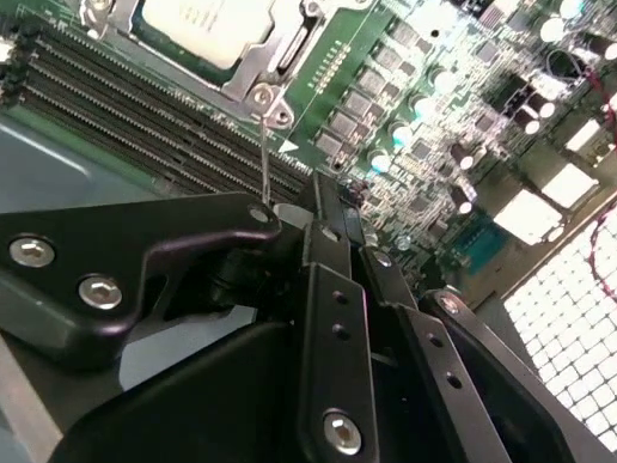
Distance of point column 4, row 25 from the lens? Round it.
0.16 m or so.
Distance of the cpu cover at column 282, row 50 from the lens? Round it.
0.18 m or so.
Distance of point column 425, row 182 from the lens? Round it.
0.22 m or so.
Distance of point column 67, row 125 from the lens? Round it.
0.20 m or so.
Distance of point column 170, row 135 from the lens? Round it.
0.20 m or so.
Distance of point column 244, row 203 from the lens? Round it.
0.11 m or so.
